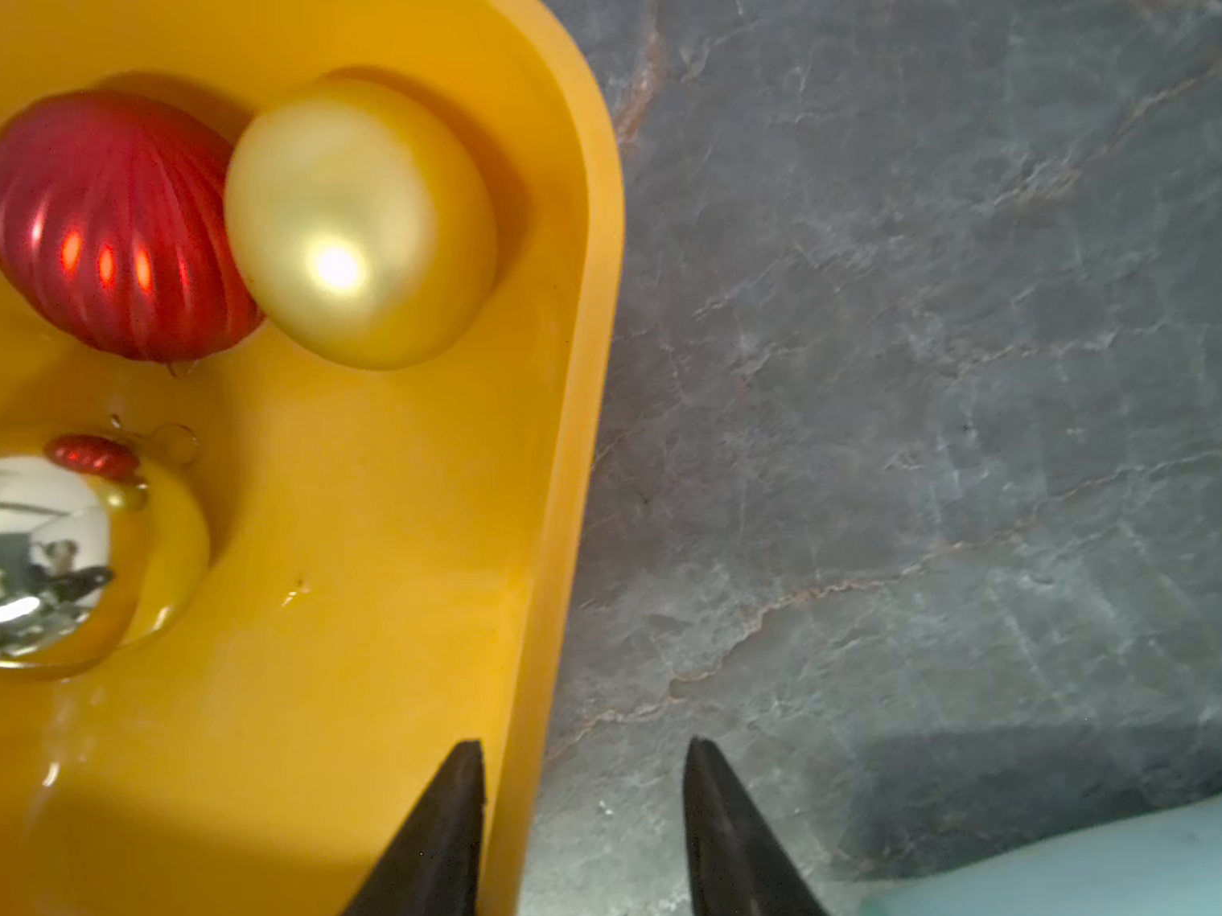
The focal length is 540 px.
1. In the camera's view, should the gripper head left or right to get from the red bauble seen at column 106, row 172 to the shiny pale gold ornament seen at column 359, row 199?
Right
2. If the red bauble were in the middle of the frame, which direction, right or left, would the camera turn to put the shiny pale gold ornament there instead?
Right
